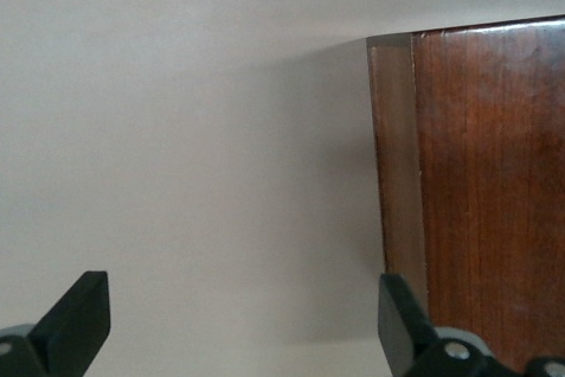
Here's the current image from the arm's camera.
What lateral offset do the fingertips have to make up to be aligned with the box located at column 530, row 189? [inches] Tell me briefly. Close to 8.6 inches to the right.
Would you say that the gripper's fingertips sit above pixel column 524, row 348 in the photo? Yes.
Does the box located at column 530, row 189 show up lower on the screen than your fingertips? No.
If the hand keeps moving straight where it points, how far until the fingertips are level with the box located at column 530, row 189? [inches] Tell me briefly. Around 8.2 inches forward.
